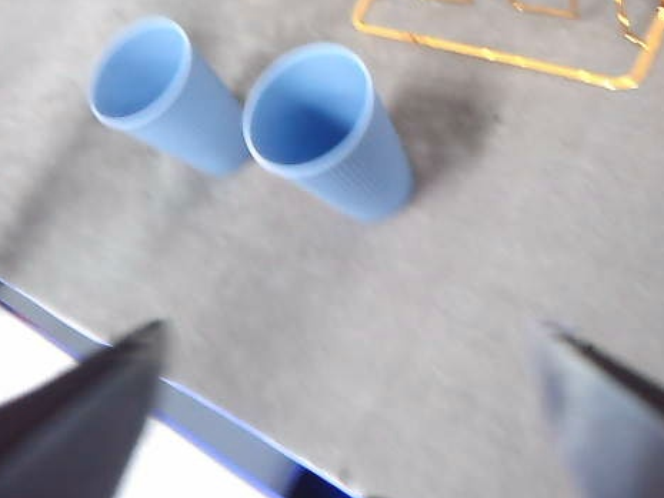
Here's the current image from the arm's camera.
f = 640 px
pixel (399, 491) distance to camera:
38.2 cm
less depth (pixel (167, 418) vs pixel (587, 475)):
Pixel (587, 475)
pixel (556, 42) z-depth:
43.1 cm
pixel (413, 109) depth:
46.5 cm
